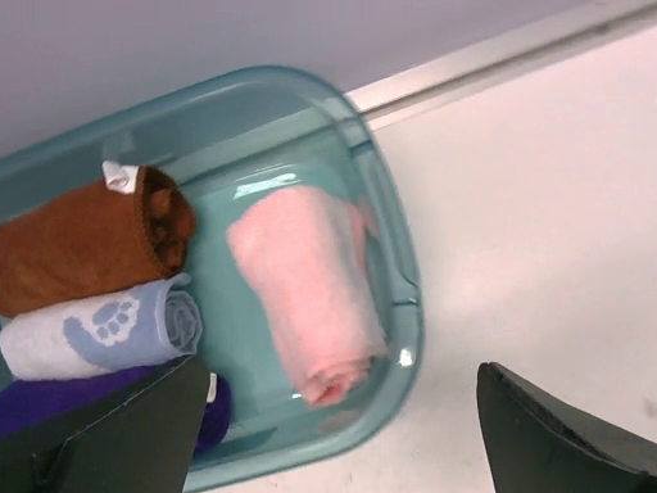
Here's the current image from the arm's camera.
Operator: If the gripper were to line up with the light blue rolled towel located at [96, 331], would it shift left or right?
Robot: left
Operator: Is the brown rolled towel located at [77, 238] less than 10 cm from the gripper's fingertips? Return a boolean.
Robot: false
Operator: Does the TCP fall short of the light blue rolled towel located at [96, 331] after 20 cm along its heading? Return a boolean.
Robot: false
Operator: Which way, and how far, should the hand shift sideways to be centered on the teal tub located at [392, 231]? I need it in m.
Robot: right: 0.024 m
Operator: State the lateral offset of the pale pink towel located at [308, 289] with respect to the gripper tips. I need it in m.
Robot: left: 0.027 m
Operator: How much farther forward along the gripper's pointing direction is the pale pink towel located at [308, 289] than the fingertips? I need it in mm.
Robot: about 130 mm
